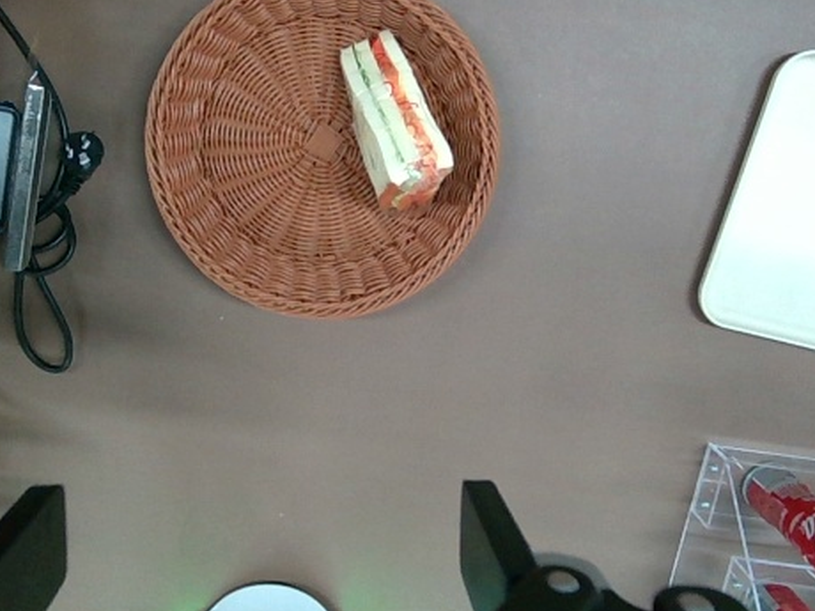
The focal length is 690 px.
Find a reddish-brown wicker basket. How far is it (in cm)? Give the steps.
Location: (256, 170)
Edges: (146, 140), (498, 140)
Size in pixels = 498 - 146 = 352 px
Real size: about 28.9 cm
Distance = focal length * real size / size in pixels = 690 * 28.9 / 352 = 56.7 cm
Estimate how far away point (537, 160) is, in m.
0.620
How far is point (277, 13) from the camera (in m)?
0.568
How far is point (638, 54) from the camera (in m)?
0.606
